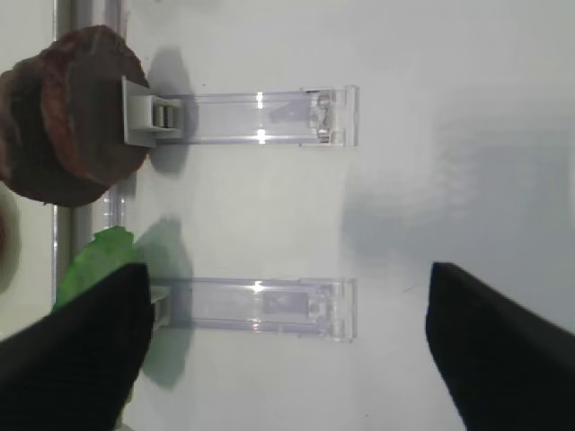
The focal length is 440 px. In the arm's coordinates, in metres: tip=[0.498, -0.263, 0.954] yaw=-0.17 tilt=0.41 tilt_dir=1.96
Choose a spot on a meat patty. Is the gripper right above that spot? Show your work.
Meat patty: pixel (84, 65)
Spot straight below the gripper: (344, 232)
Error right in the picture ≈ -0.126 m
Error up in the picture ≈ 0.091 m
Picture right, in the arm's axes = (cos(yaw), sin(yaw)) = (cos(-0.17), sin(-0.17)) = (0.986, -0.169)
Picture up, in the arm's axes = (-sin(yaw), cos(yaw)) = (0.169, 0.986)
Move = error right × picture right + error up × picture up = -0.126 × (0.986, -0.169) + 0.091 × (0.169, 0.986) = (-0.109, 0.111) m
New position = tip + move = (0.498, -0.263) + (-0.109, 0.111) = (0.389, -0.152) m
Distance to move = √((-0.109)² + 0.111²) = 0.156 m
Lined up (within 0.02 m)? 0.156 ≥ 0.02, so no
